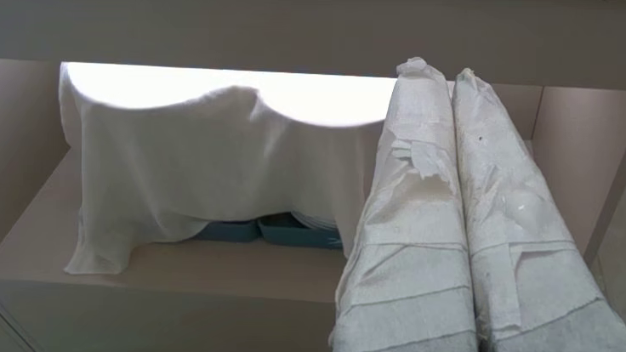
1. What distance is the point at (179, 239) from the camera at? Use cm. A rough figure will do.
The camera is 86 centimeters from the point at (179, 239).
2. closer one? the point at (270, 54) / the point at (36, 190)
The closer one is the point at (270, 54).
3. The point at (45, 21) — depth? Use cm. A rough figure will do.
It's 51 centimeters away.
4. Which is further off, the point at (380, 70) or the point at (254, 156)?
The point at (254, 156) is the farther one.
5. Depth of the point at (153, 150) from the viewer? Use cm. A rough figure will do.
It's roughly 75 centimeters from the lens.
